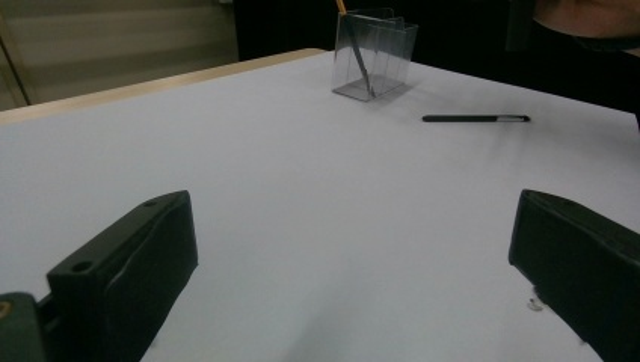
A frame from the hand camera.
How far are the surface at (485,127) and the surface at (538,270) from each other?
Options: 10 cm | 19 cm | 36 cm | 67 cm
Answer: 36 cm
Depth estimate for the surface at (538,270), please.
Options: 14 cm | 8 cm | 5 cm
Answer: 8 cm
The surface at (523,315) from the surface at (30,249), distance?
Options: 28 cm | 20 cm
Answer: 28 cm
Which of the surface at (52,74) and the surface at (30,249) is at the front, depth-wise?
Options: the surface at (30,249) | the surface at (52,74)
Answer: the surface at (30,249)
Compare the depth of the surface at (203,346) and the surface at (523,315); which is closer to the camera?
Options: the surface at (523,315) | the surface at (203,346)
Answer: the surface at (203,346)
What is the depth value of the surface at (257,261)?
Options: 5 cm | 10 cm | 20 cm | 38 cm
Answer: 20 cm
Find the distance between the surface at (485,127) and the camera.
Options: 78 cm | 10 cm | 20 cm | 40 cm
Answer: 40 cm
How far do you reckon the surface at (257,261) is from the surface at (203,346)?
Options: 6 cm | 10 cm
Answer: 6 cm
